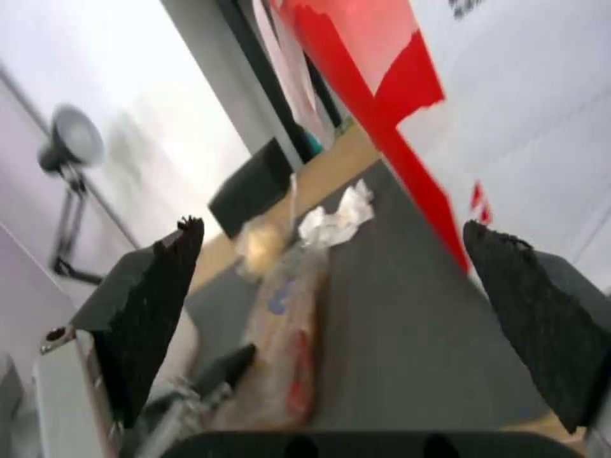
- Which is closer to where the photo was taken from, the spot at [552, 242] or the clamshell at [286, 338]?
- the spot at [552, 242]
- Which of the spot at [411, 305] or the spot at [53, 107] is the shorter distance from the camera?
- the spot at [411, 305]
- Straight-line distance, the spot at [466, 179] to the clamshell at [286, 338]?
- 201 mm
